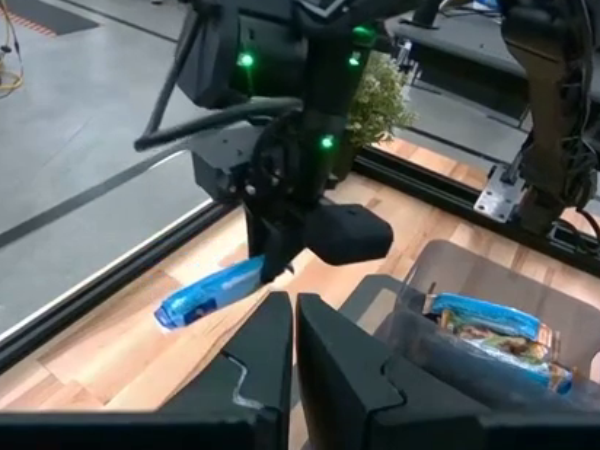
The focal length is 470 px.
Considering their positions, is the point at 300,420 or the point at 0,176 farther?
the point at 0,176

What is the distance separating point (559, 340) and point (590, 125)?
573 millimetres

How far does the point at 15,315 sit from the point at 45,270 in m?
0.220

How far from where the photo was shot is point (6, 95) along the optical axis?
257.1 cm

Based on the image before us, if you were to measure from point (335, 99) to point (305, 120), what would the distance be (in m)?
0.025

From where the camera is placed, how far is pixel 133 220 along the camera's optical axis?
6.255ft

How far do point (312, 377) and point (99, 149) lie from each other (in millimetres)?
2468

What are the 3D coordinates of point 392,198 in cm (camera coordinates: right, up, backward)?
(14.4, 4.1, -76.8)

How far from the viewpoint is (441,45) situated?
3.780 ft

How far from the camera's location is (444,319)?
54.2 cm

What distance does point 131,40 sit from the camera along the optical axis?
3500mm

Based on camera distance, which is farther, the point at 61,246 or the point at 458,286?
the point at 61,246

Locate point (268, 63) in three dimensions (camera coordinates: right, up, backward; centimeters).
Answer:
(-2.0, 9.8, -28.7)

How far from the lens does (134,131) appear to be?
248.1 centimetres

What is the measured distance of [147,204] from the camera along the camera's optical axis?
2.011 metres

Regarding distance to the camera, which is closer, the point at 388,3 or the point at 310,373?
the point at 310,373

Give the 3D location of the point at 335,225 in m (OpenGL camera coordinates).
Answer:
(0.023, 0.000, -0.320)

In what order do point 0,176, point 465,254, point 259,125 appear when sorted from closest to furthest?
point 259,125 < point 465,254 < point 0,176

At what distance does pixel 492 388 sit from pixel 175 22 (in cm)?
419.8

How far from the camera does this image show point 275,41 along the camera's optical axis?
0.284m

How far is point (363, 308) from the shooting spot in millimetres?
569

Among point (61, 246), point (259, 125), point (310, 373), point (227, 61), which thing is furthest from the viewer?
point (61, 246)

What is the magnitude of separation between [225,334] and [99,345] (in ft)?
0.423
